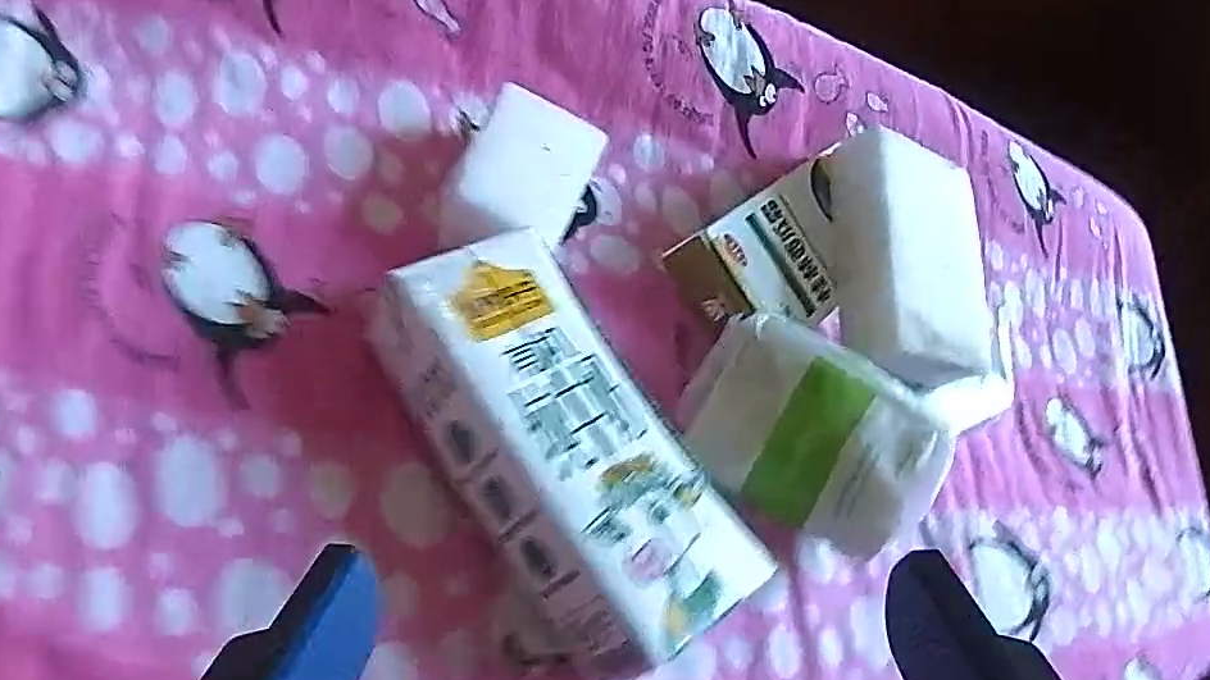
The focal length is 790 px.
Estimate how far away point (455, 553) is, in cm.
20.4
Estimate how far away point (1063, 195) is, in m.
0.403
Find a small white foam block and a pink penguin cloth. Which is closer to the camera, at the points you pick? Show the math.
Small white foam block: at (524, 173), depth ≈ 24.1 cm
Pink penguin cloth: at (26, 161), depth ≈ 19.3 cm
Compare the depths: 19.3 < 24.1
Closer: pink penguin cloth
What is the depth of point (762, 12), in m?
0.321
